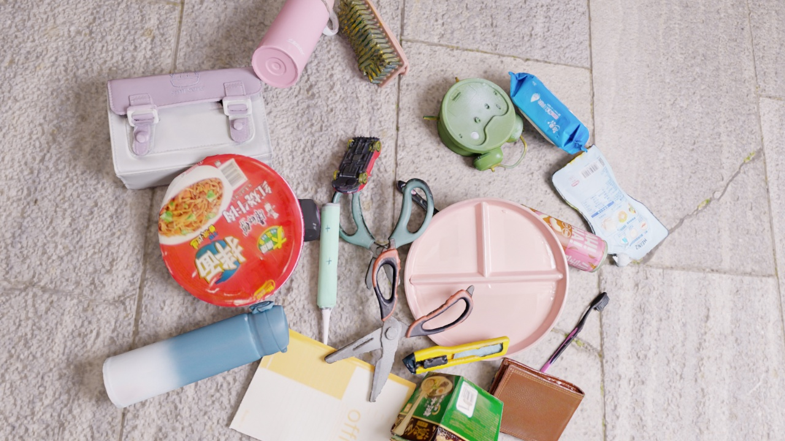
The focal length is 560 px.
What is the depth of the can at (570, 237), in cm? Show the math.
Edges: (529, 209), (604, 240)
Actual size ~ 12.2 cm
Apparent size = sqrt((604 - 529)**2 + (240 - 209)**2) = 81 px
Distance = focal length * actual size / apparent size = 560 * 12.2 / 81 = 84.3 cm
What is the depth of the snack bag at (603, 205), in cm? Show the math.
Edges: (571, 160), (647, 253)
Actual size ~ 19.1 cm
Apparent size = sqrt((647 - 571)**2 + (253 - 160)**2) = 120 px
Distance = focal length * actual size / apparent size = 560 * 19.1 / 120 = 89.1 cm
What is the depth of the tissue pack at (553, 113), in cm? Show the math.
Edges: (508, 73), (584, 148)
Actual size ~ 16.4 cm
Apparent size = sqrt((584 - 508)**2 + (148 - 73)**2) = 107 px
Distance = focal length * actual size / apparent size = 560 * 16.4 / 107 = 85.8 cm
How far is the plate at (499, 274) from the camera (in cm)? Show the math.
Edges: (404, 276), (568, 276)
Actual size ~ 23.3 cm
Apparent size = 568 - 404 = 164 px
Distance = focal length * actual size / apparent size = 560 * 23.3 / 164 = 79.6 cm
